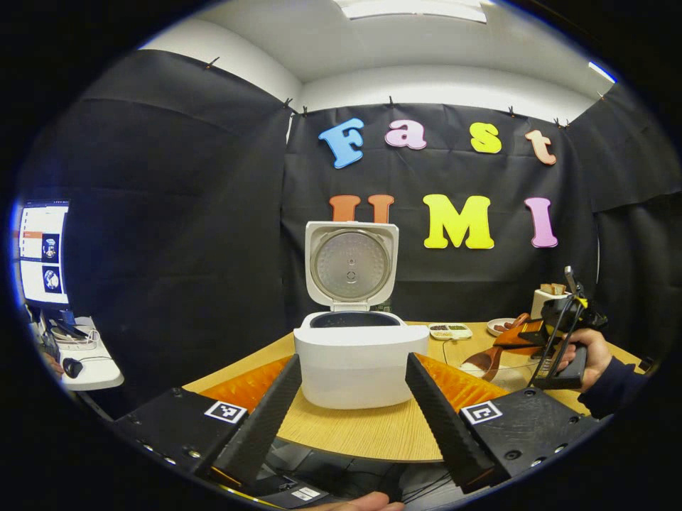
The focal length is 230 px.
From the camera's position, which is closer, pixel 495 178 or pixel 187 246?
pixel 187 246

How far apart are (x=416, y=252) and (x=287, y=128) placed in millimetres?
1102

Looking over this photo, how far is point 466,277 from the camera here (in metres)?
0.929

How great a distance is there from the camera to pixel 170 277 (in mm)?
686

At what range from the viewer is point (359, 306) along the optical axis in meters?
0.592

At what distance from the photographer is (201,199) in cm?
78.5

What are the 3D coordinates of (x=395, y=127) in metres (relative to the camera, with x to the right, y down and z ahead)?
(0.285, -0.824, 1.060)

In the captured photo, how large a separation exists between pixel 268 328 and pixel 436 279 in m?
0.880

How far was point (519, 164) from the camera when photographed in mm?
826

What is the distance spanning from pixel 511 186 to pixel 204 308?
1.574 m

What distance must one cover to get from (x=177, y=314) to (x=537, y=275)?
5.337ft

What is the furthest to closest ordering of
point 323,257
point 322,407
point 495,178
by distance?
1. point 495,178
2. point 323,257
3. point 322,407

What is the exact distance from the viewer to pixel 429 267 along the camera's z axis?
98.9 cm

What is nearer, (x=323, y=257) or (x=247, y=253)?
(x=323, y=257)

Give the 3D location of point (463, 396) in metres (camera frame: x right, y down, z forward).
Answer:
(0.058, 0.079, 0.078)

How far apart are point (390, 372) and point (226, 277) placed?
2.784ft

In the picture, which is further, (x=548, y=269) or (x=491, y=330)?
(x=548, y=269)

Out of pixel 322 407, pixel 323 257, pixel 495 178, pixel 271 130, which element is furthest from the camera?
pixel 271 130

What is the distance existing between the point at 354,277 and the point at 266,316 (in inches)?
27.79

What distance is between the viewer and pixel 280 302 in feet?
3.799

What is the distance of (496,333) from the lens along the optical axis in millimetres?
612

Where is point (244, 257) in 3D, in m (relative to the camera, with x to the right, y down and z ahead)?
(-0.452, 0.007, 0.988)

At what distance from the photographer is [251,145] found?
95.7cm
